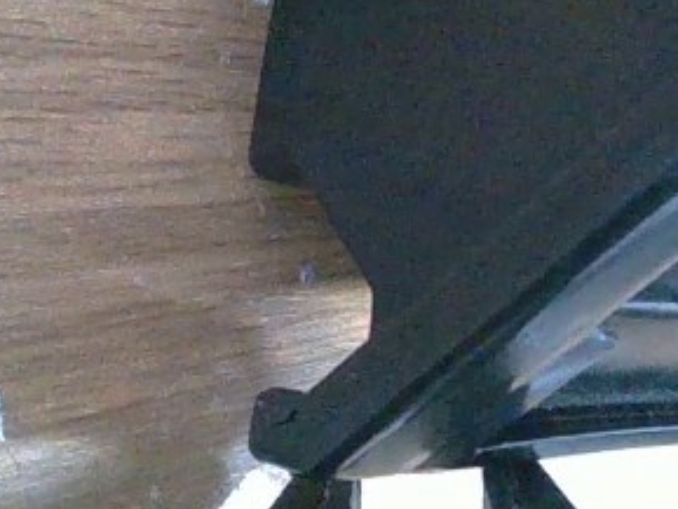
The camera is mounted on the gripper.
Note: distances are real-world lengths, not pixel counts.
distance the point at (x=388, y=116) and the point at (x=324, y=369) About 1.7 in, straight-line.
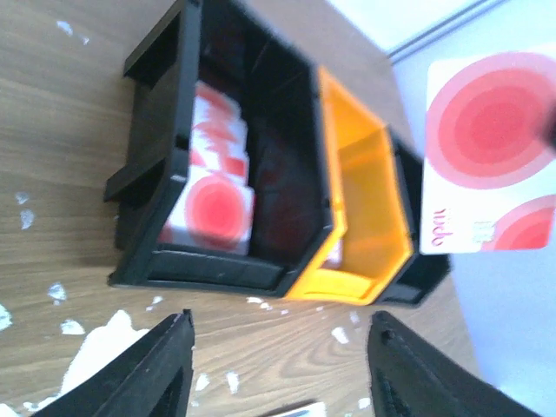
distance the point at (x=162, y=355) and the point at (x=148, y=162) About 4.2 in, straight-line.
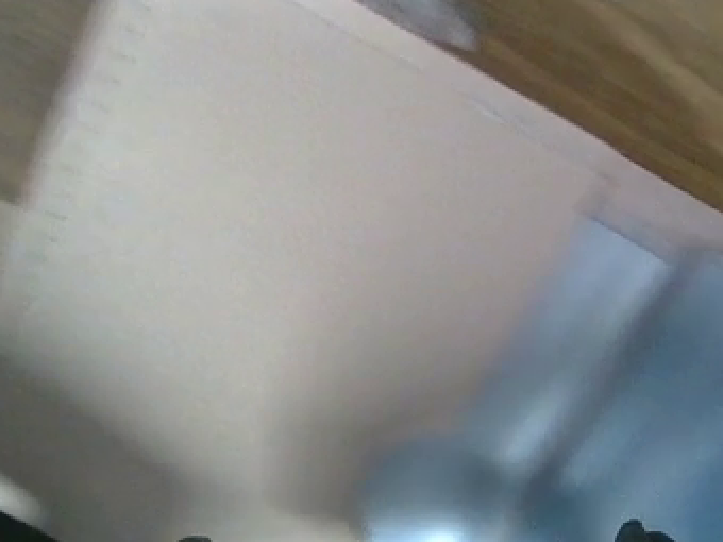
distance the point at (x=107, y=266) and the point at (x=628, y=147) About 2.8 in, straight-line.
